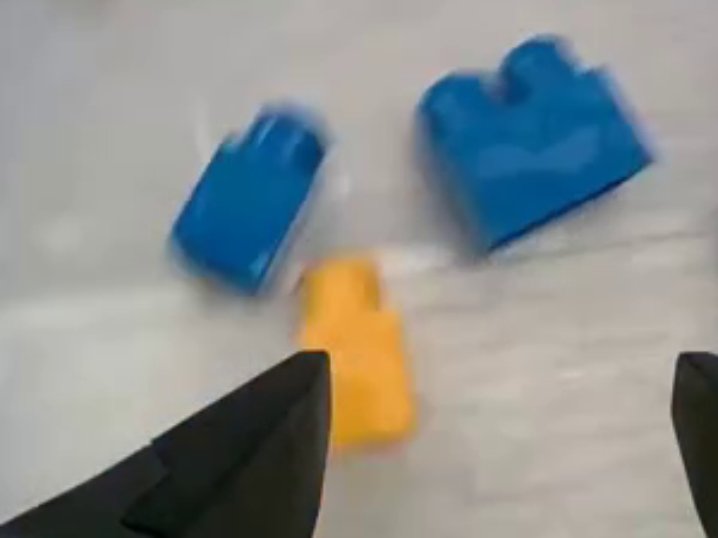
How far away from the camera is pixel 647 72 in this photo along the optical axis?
29.8cm

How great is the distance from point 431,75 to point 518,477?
0.494ft

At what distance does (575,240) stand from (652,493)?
0.309 ft

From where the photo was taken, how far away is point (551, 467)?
267 mm

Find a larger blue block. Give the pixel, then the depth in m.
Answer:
(534,142), 0.252 m

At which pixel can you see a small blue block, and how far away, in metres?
[245, 199], 0.244 metres

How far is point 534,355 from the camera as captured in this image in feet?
0.900

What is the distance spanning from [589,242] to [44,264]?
0.633 ft

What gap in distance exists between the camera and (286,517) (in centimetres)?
8.7

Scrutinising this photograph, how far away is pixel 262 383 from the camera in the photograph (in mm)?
95

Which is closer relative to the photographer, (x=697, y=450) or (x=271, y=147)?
(x=697, y=450)

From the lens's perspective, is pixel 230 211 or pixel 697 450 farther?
pixel 230 211

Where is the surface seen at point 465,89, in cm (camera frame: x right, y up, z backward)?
(3.6, 6.1, -25.9)

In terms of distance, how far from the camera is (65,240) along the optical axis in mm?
272

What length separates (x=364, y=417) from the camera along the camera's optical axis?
0.774 ft

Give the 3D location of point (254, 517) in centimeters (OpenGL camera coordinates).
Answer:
(-1.0, -2.5, -7.8)

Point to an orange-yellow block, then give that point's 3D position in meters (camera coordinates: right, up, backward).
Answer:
[353, 357], at (-0.001, -0.027, -0.239)

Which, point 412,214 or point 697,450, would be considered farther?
point 412,214

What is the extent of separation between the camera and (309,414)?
95 mm

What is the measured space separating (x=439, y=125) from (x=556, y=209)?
4.8 cm
